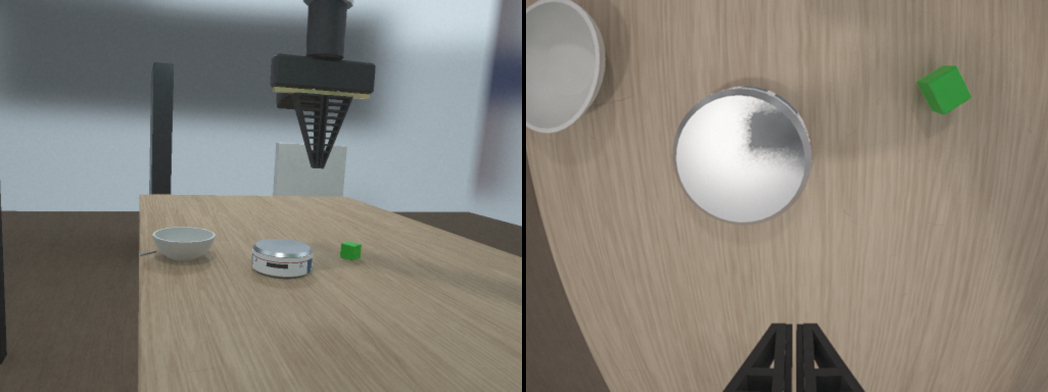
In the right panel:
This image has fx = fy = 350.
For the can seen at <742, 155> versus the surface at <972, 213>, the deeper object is the surface at <972, 213>.
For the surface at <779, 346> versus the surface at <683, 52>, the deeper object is the surface at <683, 52>.
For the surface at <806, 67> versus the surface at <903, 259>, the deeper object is the surface at <903, 259>.
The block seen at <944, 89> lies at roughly 19.6 cm from the camera.
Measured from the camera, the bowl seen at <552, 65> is 21.1 cm away.
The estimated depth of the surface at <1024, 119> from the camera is 22.2 cm.
